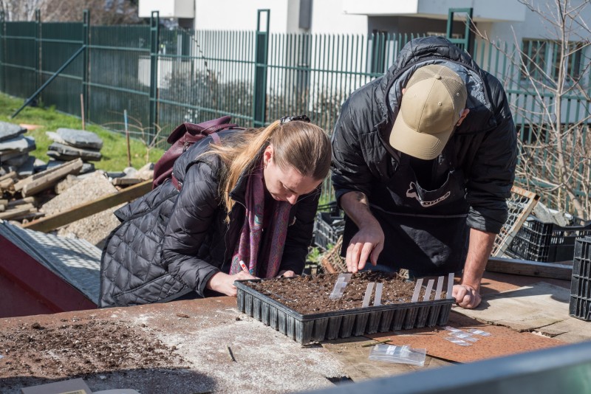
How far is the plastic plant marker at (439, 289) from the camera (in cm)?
273.8
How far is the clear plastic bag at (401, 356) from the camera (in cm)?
227.9
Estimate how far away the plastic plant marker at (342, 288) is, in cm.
268.0
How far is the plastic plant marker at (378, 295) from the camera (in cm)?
252.5
